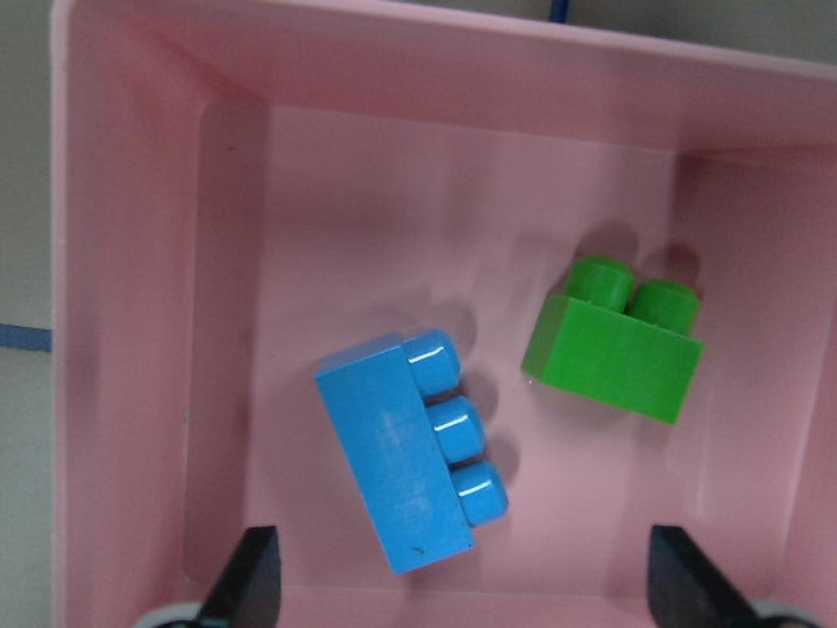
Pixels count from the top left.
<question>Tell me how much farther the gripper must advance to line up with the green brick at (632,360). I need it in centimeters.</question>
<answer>Approximately 10.1 cm.</answer>
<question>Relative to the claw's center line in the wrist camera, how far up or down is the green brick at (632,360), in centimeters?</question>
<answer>That's 2.8 cm up, gripper frame.</answer>
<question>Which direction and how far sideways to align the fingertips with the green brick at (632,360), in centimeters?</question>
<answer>Maybe 7.6 cm to the right.</answer>
